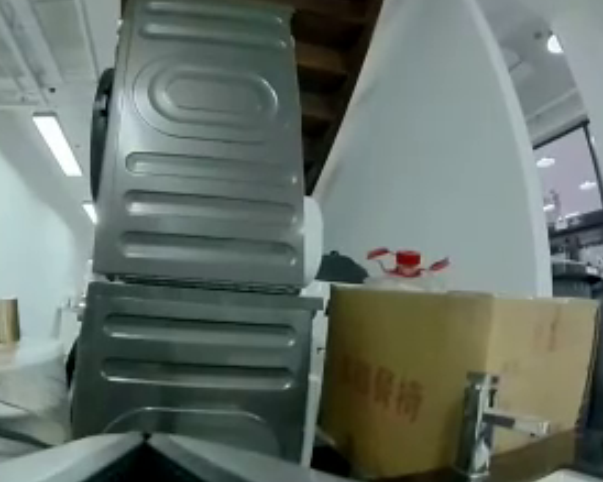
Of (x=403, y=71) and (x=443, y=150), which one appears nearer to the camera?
(x=443, y=150)

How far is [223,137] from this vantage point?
2.455ft

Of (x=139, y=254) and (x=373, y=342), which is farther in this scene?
(x=373, y=342)

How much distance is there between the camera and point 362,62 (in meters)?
1.75

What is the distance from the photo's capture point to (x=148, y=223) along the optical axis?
0.64m

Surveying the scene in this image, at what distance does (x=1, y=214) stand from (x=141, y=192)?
265.4cm

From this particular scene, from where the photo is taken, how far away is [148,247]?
2.063ft

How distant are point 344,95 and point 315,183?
22.48 inches

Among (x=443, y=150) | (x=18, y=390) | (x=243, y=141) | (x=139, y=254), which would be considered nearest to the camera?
(x=18, y=390)

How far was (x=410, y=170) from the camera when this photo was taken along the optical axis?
62.73 inches

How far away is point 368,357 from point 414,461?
0.27 meters

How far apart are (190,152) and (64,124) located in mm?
2402

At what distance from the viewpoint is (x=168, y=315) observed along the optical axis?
621 millimetres

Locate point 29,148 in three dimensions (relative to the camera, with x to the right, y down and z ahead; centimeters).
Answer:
(-254.4, -102.9, 246.2)

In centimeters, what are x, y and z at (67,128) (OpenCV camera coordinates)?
(-190.6, -105.8, 230.5)

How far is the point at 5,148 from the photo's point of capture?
6.758 feet

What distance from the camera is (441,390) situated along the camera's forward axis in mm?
666

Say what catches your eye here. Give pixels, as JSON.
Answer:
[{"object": "tap", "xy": [474, 425]}]
